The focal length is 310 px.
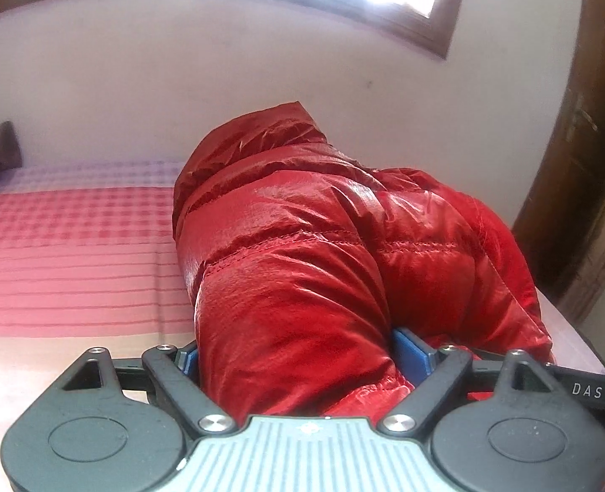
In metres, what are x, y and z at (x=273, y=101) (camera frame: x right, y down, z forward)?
(-0.049, -0.239, 0.478)

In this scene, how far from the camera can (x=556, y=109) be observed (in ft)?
1.894

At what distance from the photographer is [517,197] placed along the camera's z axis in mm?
712

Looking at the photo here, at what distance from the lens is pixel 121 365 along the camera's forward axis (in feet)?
0.278

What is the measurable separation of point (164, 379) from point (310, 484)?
0.053 meters

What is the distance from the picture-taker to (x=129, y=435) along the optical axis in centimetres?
4.9

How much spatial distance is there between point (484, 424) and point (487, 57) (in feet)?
2.338

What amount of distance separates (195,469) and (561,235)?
1.247 metres

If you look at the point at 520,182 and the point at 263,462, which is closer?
the point at 263,462

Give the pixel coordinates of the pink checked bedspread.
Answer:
(73, 246)

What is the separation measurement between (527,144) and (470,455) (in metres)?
0.857

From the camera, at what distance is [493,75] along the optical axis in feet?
1.680

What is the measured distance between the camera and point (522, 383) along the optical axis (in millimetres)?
71

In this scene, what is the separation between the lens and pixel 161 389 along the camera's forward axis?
0.238ft

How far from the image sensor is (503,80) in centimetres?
52.0

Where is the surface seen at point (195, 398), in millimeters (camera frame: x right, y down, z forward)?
(-27, 38, 69)

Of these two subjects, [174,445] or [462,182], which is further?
[462,182]

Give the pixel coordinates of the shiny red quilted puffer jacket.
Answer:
[313, 251]

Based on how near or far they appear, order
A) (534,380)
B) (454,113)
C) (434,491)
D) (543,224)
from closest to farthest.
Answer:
(434,491) → (534,380) → (454,113) → (543,224)
